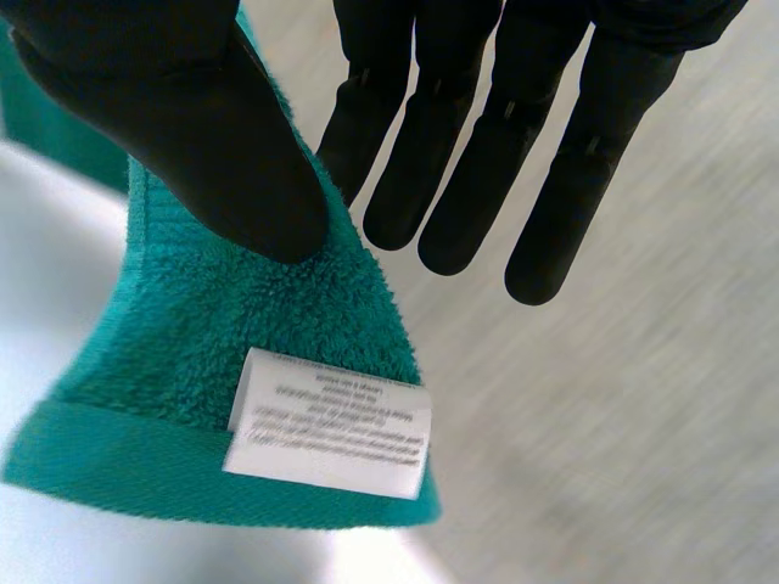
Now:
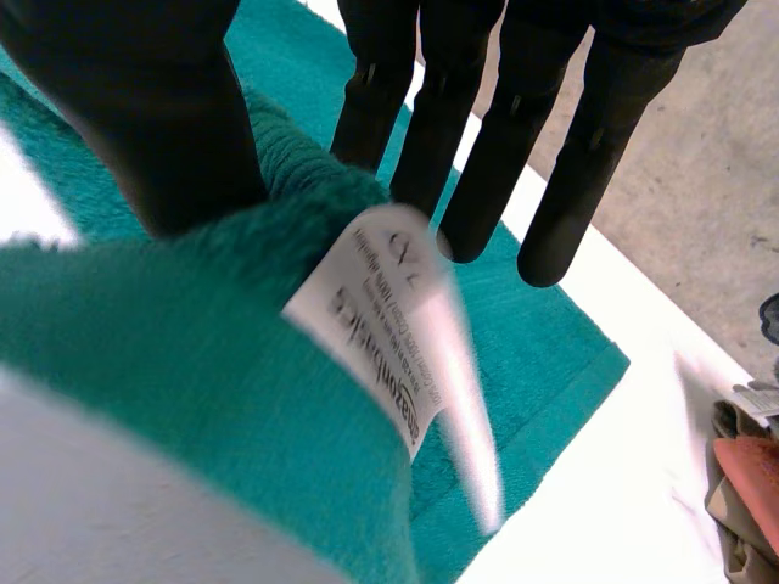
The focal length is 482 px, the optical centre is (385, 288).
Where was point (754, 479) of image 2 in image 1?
out of view
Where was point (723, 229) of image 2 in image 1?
[507, 541]
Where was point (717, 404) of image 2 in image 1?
out of view
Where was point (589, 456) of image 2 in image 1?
out of view
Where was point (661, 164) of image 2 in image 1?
[450, 467]
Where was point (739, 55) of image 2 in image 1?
[503, 379]
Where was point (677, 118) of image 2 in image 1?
[460, 425]
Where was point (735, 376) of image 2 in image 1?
out of view
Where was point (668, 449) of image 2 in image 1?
out of view
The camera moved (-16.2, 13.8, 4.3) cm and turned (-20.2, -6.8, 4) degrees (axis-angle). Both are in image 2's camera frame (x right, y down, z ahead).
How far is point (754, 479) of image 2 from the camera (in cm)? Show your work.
Same point in image 1: out of view, so can't triangulate
Estimated depth ≈ 24.8 cm
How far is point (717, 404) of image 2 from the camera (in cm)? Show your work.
Same point in image 1: out of view, so can't triangulate
Estimated depth ≈ 35.6 cm
